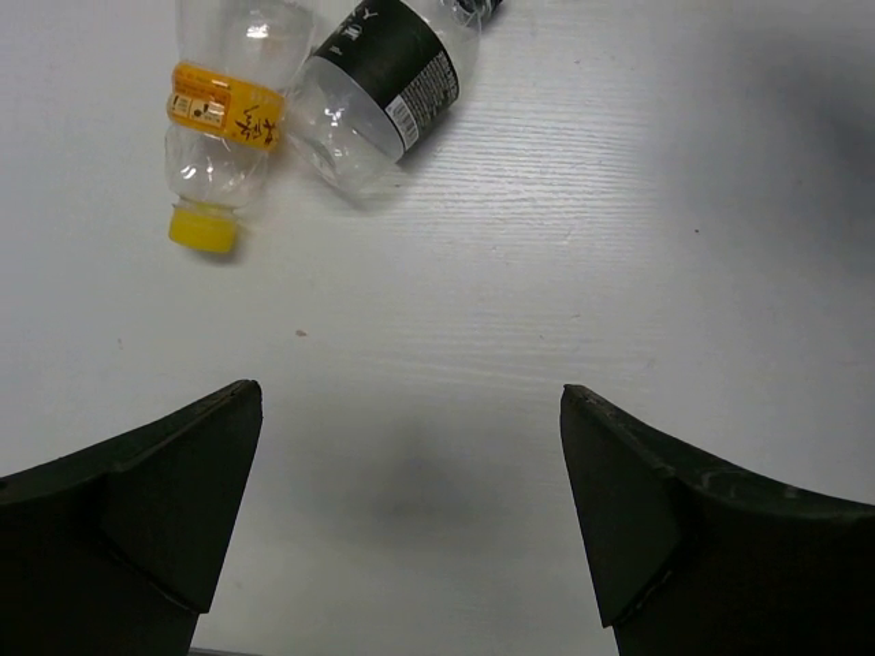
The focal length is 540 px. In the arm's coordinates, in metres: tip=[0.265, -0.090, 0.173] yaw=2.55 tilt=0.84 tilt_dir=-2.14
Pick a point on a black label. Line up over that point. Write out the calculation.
Black label: at (384, 47)
Spot straight below the gripper: (429, 349)
Offset right in the picture ≈ -0.017 m
Offset up in the picture ≈ 0.139 m
Picture right, in the arm's axes = (cos(yaw), sin(yaw)) = (cos(2.55), sin(2.55)) = (-0.830, 0.558)
Picture up, in the arm's axes = (-sin(yaw), cos(yaw)) = (-0.558, -0.830)
Move = offset right × picture right + offset up × picture up = -0.017 × (-0.830, 0.558) + 0.139 × (-0.558, -0.830) = (-0.063, -0.125) m
Goal = tip + move = (0.265, -0.090) + (-0.063, -0.125) = (0.202, -0.215) m
Length of the move = √((-0.063)² + (-0.125)²) = 0.140 m
Already lined up (within 0.02 m)? 0.140 ≥ 0.02, so no
